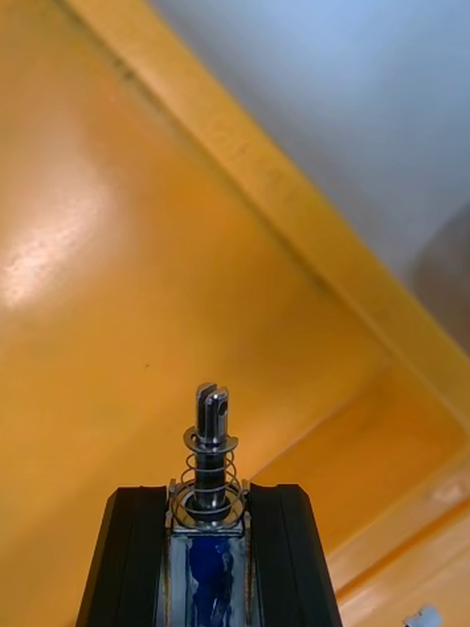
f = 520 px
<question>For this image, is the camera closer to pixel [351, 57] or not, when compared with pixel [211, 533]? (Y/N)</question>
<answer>N</answer>
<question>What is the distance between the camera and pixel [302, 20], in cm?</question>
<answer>20.0 centimetres or so.</answer>
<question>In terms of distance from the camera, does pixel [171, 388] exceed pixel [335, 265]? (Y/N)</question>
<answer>Y</answer>
